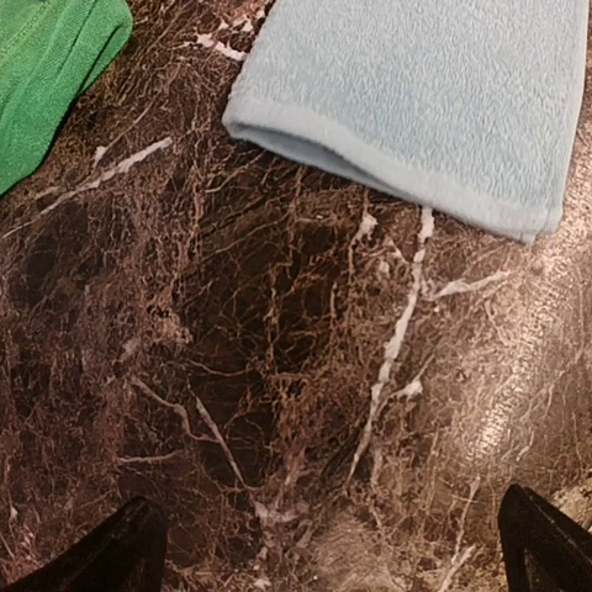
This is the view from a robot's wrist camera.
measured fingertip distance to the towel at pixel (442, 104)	16.7 centimetres
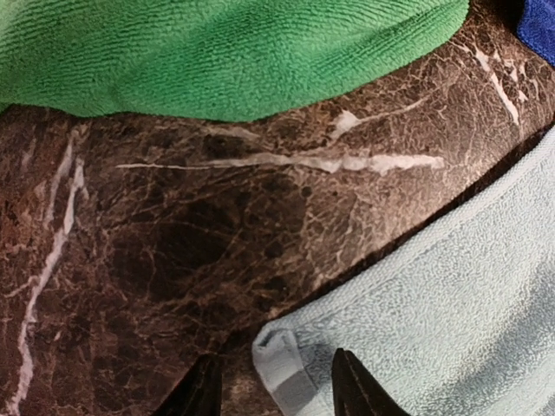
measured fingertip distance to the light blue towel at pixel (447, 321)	6.7 centimetres
